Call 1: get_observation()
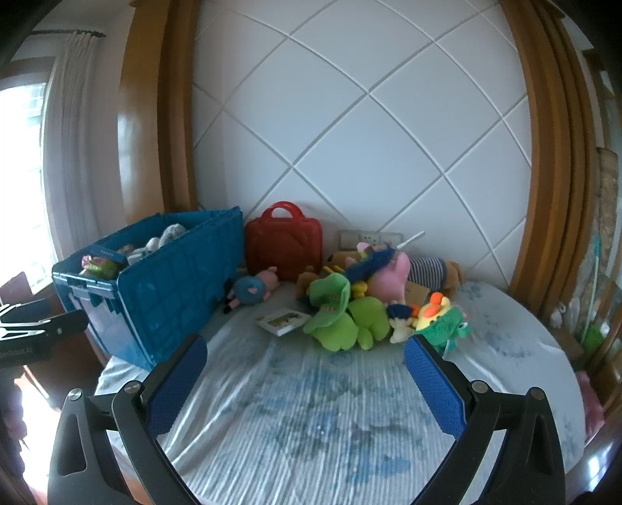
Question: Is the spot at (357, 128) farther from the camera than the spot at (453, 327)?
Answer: Yes.

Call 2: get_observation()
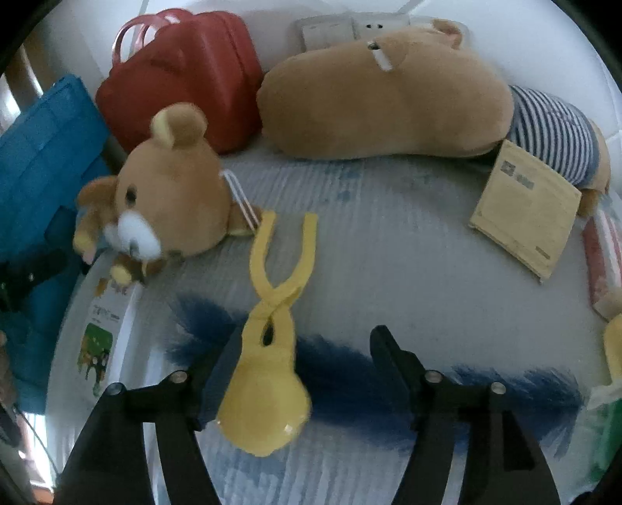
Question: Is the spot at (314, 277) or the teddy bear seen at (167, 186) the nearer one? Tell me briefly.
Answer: The teddy bear seen at (167, 186) is the nearer one.

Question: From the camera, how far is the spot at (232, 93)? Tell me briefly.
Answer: The depth is 24.0 centimeters.

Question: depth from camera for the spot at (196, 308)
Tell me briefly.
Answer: The spot at (196, 308) sits about 19.6 centimeters away.

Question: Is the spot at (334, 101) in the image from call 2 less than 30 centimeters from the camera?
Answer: Yes.

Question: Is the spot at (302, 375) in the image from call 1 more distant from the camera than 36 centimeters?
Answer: Yes.

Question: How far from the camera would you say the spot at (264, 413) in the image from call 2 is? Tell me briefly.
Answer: 10.1 centimeters or so.

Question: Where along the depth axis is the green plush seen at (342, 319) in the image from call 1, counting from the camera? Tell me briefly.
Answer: Maybe 54.6 centimeters.

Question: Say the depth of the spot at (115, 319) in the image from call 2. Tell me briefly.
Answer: Roughly 20.5 centimeters.

